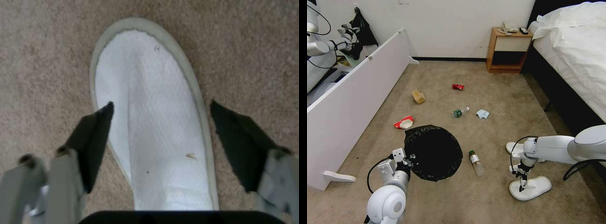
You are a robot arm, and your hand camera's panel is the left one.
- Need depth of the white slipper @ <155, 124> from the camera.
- 131 millimeters
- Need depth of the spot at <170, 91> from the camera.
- 122 millimeters
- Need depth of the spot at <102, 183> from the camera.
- 221 millimeters
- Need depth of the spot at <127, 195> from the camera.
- 212 millimeters
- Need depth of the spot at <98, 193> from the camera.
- 234 millimeters
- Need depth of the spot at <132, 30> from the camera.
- 117 millimeters
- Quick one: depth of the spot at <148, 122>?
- 130 millimeters
